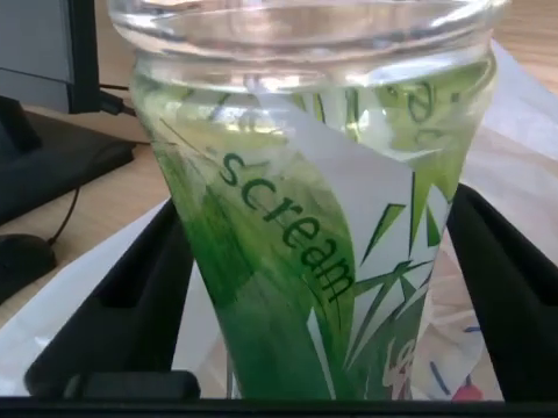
Q: How much is the distance from the spot at column 109, row 216 to the spot at column 120, row 171? Answer in m. Return JSON.
A: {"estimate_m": 0.067}
Q: What's the camera depth reading for the spot at column 44, row 272? Answer in m. Return JSON.
A: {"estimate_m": 0.234}
Q: Work out how far the spot at column 120, row 171 is from the camera's viewpoint. Answer in m. Return JSON.
A: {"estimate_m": 0.329}
Q: Estimate depth: the spot at column 63, row 238. Answer in m. Return JSON.
A: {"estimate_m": 0.260}
Q: What's the depth of the spot at column 109, row 216 in this frame? Answer in m. Return JSON.
A: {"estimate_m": 0.276}
Q: Estimate how far from the lens the spot at column 57, row 240 is. Answer in m. Return JSON.
A: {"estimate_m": 0.259}
Q: How far does the camera sit from the spot at column 97, row 139? Answer in m. Return JSON.
A: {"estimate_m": 0.358}
Q: Find the real distance, not the image one, between the spot at column 97, row 139 and the spot at column 44, row 272. Answer in m. Return JSON.
A: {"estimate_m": 0.162}
